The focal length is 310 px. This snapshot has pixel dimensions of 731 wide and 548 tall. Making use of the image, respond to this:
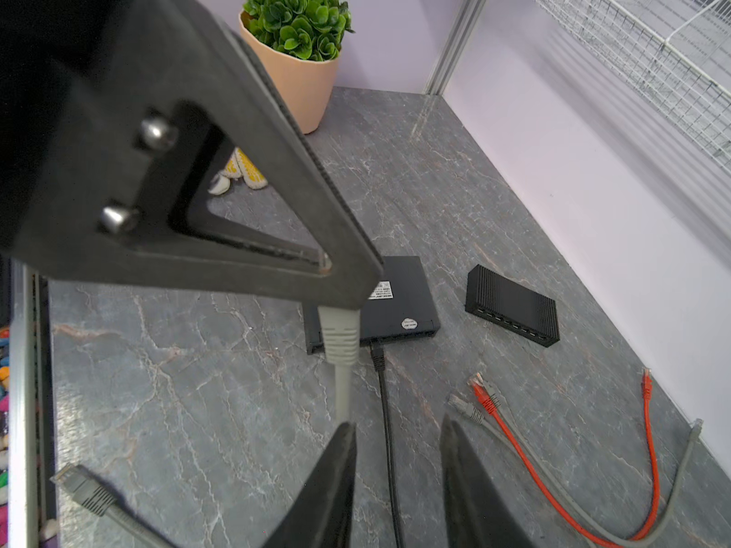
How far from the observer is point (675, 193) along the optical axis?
1.376 ft

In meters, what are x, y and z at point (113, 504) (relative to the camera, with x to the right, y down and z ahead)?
(-0.179, 0.155, 0.249)

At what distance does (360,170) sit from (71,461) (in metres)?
0.444

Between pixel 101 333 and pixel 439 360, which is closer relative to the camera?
pixel 101 333

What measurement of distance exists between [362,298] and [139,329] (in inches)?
11.91

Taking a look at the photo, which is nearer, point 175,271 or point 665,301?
point 175,271

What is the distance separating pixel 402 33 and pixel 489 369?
65.3cm

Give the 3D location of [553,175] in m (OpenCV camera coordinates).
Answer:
(0.372, -0.183, 0.567)

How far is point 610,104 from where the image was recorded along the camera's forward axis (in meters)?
0.469

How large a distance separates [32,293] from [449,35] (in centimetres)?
81.1

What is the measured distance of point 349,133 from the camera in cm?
55.7

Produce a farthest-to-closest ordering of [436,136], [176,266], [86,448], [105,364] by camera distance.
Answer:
[436,136]
[105,364]
[86,448]
[176,266]

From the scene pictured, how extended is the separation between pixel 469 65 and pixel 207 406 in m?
0.786

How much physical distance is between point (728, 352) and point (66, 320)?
2.636ft

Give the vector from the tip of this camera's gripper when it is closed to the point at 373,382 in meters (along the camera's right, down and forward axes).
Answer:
(0.001, 0.064, 0.249)

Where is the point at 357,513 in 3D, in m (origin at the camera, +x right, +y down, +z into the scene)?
(-0.005, 0.199, 0.283)

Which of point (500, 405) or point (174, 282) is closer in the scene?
point (174, 282)

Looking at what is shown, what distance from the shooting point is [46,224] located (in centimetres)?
7.4

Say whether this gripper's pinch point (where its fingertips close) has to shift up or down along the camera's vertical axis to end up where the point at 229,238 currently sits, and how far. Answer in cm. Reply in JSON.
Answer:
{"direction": "up", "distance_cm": 5.8}

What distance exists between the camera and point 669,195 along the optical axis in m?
0.426

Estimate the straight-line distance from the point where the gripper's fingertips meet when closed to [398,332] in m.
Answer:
0.261

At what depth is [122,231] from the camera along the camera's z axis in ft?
0.256

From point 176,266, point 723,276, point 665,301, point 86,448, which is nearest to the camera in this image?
point 176,266

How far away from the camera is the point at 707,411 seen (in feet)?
1.416

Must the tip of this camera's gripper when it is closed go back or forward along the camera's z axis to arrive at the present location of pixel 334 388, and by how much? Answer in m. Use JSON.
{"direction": "forward", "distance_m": 0.235}

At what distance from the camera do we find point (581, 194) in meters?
0.531

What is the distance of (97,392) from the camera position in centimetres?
28.3
